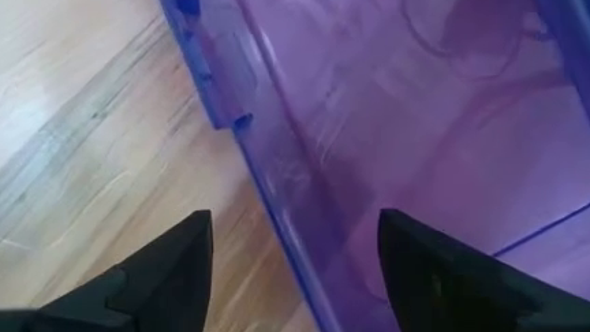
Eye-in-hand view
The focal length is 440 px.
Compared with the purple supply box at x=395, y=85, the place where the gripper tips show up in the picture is lower.
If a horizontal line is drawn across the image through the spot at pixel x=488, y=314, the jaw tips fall above it.
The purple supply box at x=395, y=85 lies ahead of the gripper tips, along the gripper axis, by 5 cm.
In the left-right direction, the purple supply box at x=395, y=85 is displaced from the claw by 3 cm right.
